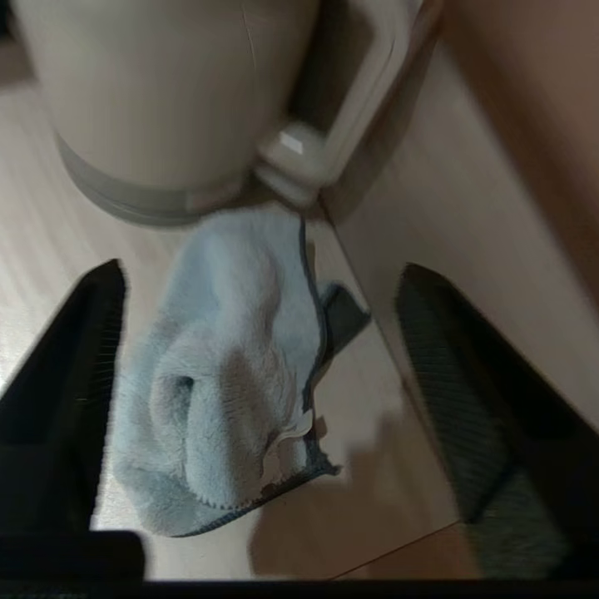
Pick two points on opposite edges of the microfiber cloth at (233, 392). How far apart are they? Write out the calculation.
Physical size ≈ 18.6 cm
Edges: (205, 530), (271, 208)
Size in the image = √((271 - 205)² + (530 - 208)²) = 329 px
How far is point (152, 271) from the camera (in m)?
0.35
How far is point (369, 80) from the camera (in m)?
0.22
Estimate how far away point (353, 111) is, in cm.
23.9
